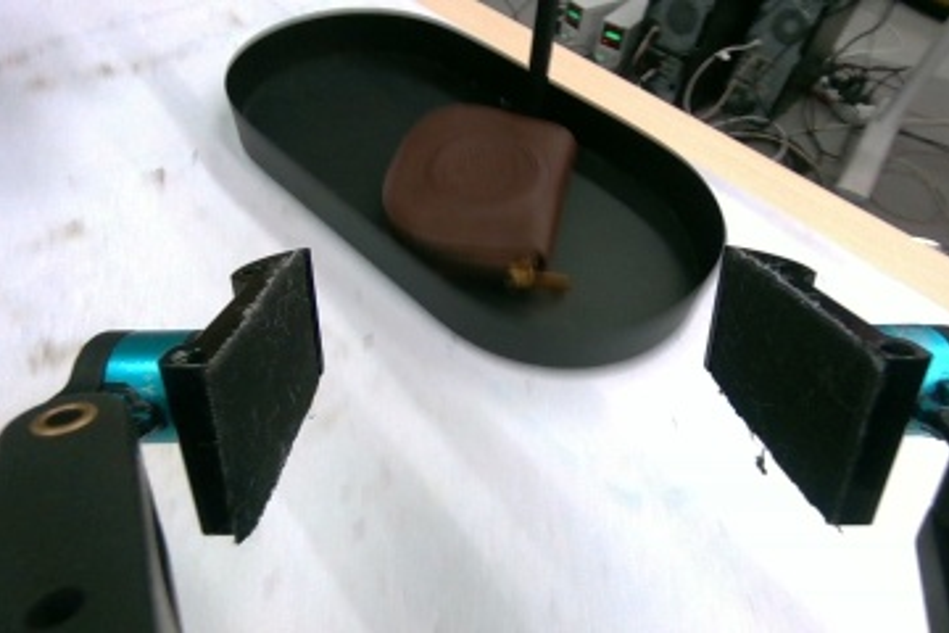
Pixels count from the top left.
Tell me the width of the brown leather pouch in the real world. 3.2 inches
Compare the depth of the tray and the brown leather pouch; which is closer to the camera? the brown leather pouch
